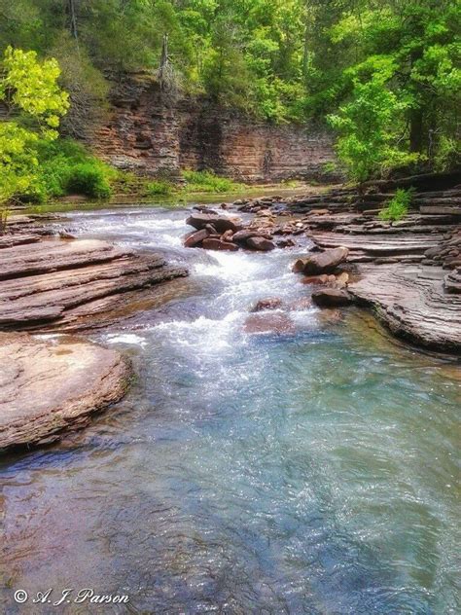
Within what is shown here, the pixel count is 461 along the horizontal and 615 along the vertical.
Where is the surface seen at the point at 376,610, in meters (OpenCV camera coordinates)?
(0.99, 2.04, 2.85)

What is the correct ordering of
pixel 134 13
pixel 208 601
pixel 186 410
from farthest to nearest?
1. pixel 134 13
2. pixel 186 410
3. pixel 208 601

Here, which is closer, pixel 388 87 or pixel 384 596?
pixel 384 596

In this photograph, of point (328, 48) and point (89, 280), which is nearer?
point (89, 280)

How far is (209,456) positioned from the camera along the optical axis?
4.38m

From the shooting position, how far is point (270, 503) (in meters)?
3.75

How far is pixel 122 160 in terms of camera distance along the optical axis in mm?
27734

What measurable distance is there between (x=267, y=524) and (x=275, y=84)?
42.2 metres

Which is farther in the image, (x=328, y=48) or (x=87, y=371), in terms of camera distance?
(x=328, y=48)

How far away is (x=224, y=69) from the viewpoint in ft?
109

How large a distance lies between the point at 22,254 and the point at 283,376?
654cm

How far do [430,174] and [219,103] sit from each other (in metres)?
24.7

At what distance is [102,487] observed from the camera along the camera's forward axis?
3.91 metres

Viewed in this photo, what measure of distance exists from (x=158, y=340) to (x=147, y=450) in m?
2.89

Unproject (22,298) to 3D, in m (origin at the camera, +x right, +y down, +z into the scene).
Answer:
(-3.80, -0.17, 7.74)

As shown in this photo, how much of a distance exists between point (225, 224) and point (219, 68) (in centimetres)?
2486

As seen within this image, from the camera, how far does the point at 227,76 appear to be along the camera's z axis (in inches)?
1313

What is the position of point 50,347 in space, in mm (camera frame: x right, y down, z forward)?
(-2723, 609, 6387)

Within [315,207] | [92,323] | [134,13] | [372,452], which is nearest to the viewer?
[372,452]

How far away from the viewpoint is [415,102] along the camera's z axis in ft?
45.5

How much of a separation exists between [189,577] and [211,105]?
1404 inches

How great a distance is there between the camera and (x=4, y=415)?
456 centimetres

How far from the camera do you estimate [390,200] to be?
1405cm
